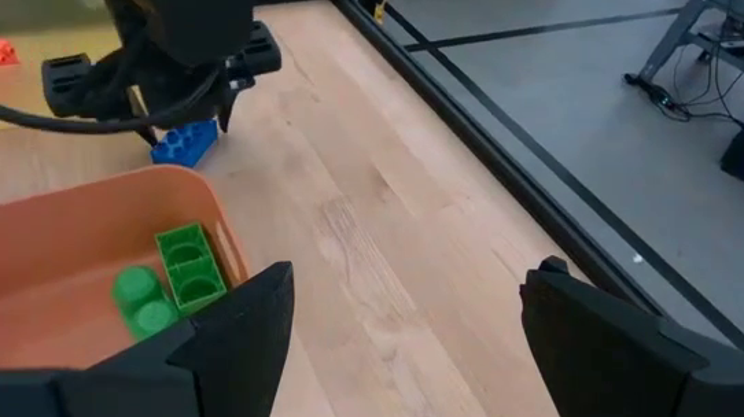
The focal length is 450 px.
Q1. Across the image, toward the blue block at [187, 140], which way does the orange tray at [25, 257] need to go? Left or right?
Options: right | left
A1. right

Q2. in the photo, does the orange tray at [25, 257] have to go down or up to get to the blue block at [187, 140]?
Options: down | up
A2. up

